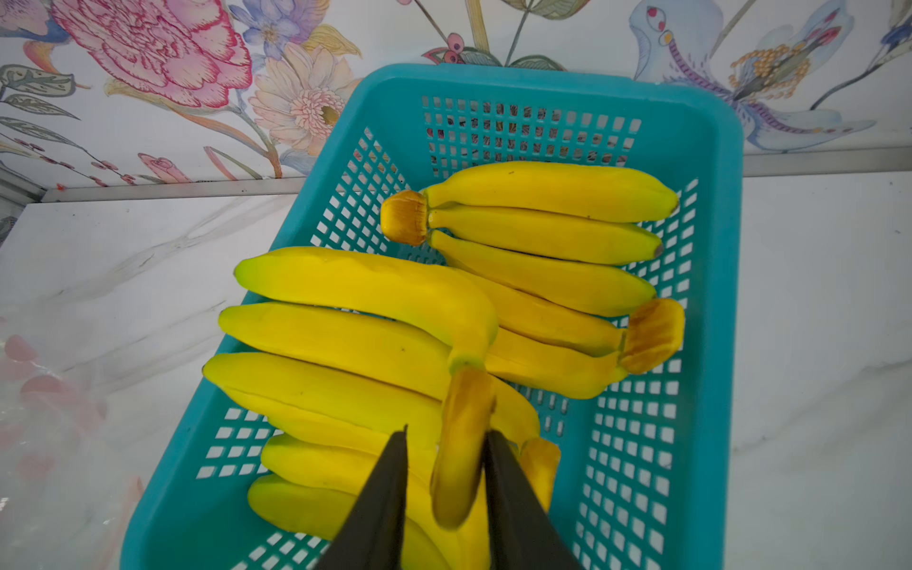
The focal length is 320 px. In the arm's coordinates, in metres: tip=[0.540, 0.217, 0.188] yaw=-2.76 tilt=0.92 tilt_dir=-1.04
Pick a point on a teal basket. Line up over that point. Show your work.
Teal basket: pixel (715, 247)
Where the gripper would land: (447, 455)
Offset right in the picture ≈ 0.128 m
Offset up in the picture ≈ 0.088 m
Picture right, in the arm's axes = (cos(yaw), sin(yaw)) = (cos(-2.76), sin(-2.76)) = (-0.928, -0.372)
Picture up, in the arm's axes = (-sin(yaw), cos(yaw)) = (0.372, -0.928)
Move = offset right × picture right + offset up × picture up = 0.128 × (-0.928, -0.372) + 0.088 × (0.372, -0.928) = (-0.086, -0.129) m
New position = tip + move = (0.540, 0.217) + (-0.086, -0.129) = (0.454, 0.088) m
Distance to move = √((-0.086)² + (-0.129)²) = 0.155 m
Lined up to begin with (within 0.02 m)? 0.155 ≥ 0.02, so no
